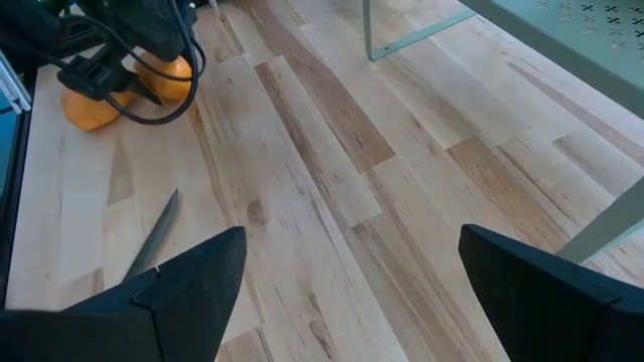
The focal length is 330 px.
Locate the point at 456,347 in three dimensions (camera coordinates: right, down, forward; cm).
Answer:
(9.3, 12.2, 23.7)

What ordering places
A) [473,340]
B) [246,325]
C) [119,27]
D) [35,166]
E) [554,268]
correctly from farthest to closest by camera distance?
[35,166]
[119,27]
[246,325]
[473,340]
[554,268]

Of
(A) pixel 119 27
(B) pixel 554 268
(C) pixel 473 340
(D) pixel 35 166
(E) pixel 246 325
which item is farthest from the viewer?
(D) pixel 35 166

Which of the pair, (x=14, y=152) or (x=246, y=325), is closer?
(x=246, y=325)

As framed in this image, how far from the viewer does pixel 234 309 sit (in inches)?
10.80

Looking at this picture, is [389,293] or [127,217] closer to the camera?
[389,293]

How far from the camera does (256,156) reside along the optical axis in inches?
14.25

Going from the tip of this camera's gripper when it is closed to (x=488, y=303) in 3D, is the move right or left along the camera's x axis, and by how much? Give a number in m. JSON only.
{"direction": "right", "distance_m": 0.035}

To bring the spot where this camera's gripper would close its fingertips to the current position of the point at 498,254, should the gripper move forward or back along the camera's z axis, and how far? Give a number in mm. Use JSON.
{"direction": "back", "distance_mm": 23}

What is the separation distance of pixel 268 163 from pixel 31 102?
0.418 m

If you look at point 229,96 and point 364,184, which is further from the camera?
point 229,96

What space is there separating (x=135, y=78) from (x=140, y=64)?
0.045 meters

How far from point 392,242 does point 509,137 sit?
16.5 centimetres

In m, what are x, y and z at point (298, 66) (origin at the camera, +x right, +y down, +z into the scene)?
(-0.041, -0.155, 0.436)

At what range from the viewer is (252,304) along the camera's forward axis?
27.4cm

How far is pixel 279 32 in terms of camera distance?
48.7 cm

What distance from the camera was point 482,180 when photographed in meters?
0.305

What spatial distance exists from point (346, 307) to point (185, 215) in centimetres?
18.8

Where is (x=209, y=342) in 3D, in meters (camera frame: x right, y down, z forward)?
(-0.030, 0.040, 0.081)

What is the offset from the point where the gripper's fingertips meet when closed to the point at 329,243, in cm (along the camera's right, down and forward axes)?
(-1.0, 3.7, 18.4)

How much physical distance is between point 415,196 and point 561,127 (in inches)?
6.62

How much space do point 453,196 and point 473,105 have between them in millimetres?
120

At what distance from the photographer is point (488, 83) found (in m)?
0.369

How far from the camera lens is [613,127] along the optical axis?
0.314 meters

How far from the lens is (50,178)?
390mm

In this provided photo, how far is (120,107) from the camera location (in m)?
0.397

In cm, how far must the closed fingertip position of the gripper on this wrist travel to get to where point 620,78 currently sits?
15.1
